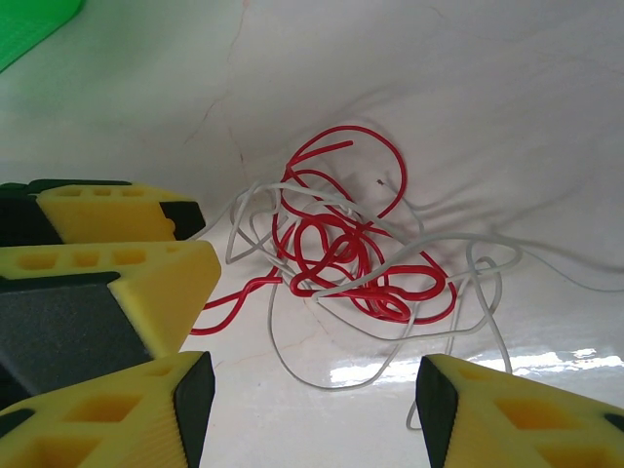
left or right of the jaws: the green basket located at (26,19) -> Left.
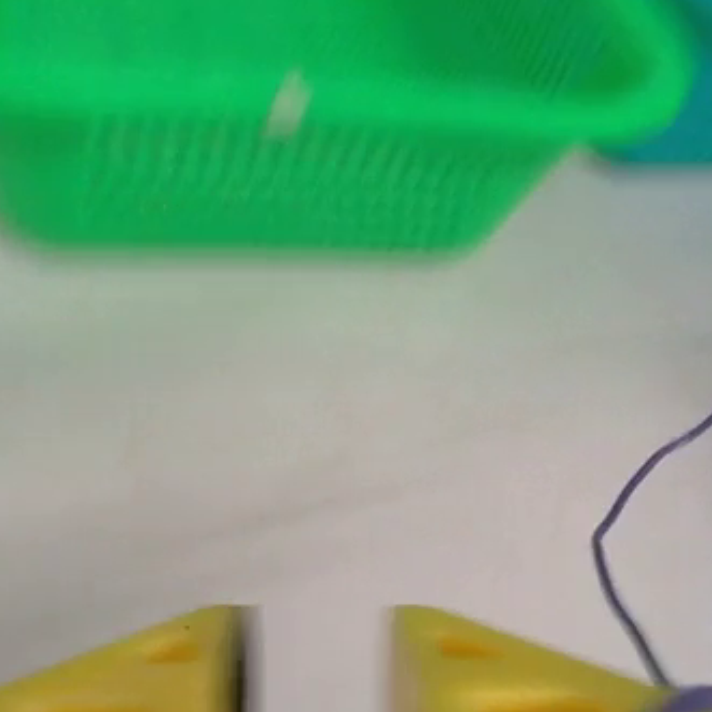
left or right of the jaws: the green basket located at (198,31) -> Left.
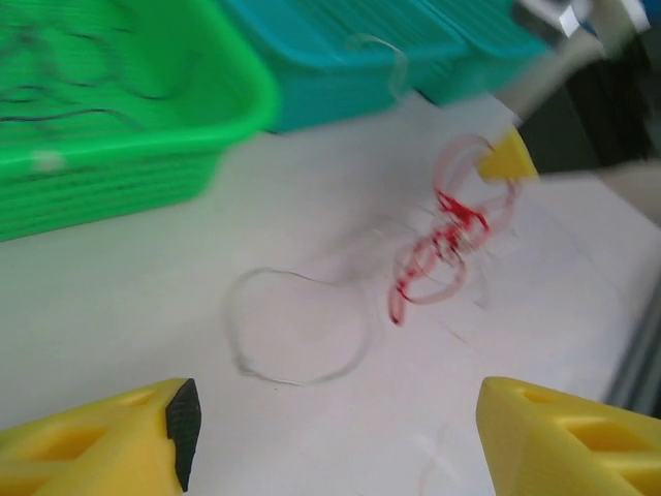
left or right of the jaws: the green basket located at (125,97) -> Left.
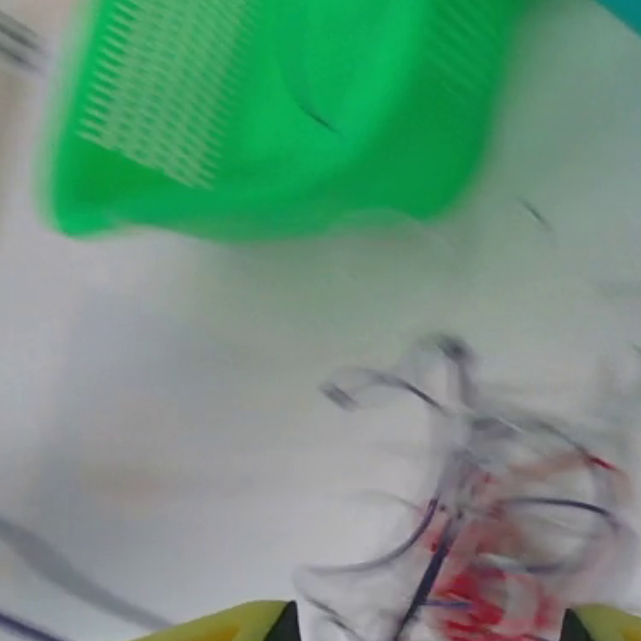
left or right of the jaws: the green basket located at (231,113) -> Left.
